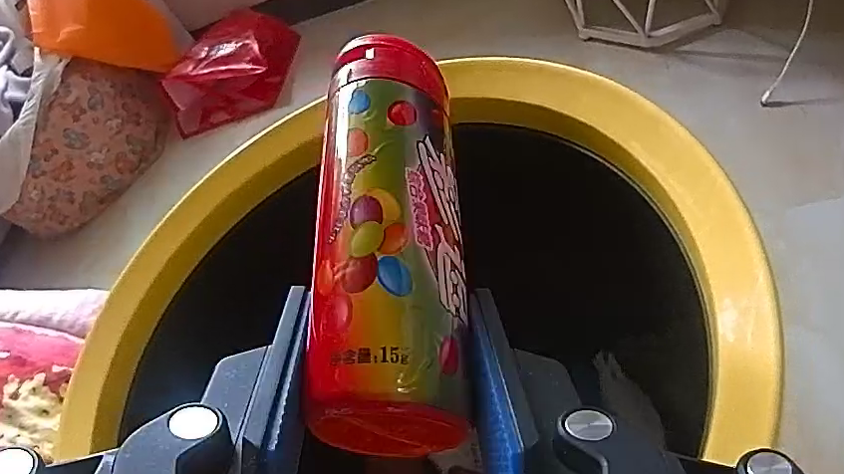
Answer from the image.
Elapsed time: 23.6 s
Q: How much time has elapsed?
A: The elapsed time is 23.6 s.
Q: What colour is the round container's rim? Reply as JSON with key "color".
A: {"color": "yellow"}
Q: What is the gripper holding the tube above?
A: The tube is held above a round, dark container with a wide rim.
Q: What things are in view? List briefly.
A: Candy tube, gripper, round bin, plastic bags, patterned fabric, white wire frame, cord
Q: How broad is the red candy tube @ column 391, row 241 in meters? Digits only.
A: 0.027
